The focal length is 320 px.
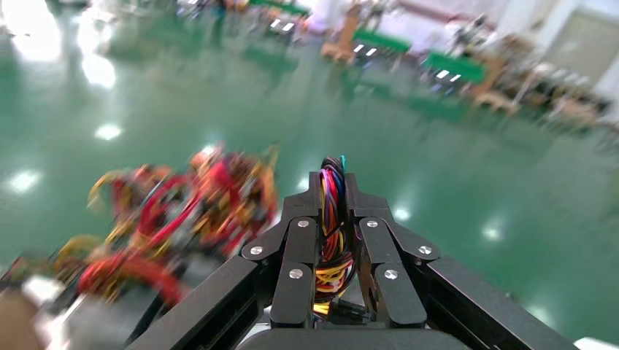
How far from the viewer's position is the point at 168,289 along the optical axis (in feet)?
1.095

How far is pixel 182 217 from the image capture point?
1.184 ft

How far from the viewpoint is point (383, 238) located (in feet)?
0.339

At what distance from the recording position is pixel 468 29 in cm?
421.0

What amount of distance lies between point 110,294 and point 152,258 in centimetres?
5.4

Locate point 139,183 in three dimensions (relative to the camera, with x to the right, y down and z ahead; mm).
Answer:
(-209, 6, 385)

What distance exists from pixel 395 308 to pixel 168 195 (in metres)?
0.366

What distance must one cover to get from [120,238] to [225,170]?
5.60 inches

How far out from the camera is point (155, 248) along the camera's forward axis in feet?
1.137

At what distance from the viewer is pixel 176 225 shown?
0.359m

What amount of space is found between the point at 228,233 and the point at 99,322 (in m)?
0.152

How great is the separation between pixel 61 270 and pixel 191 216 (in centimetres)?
14.4

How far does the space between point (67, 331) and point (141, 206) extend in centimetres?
13.9

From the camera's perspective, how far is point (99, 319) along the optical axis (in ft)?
1.043

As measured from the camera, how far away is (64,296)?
0.326 metres

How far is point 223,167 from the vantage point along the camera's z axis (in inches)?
13.51

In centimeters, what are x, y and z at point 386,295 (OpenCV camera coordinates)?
(1.9, 3.0, 8.0)

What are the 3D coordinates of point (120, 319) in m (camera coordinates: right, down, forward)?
(-0.194, 0.144, 0.320)
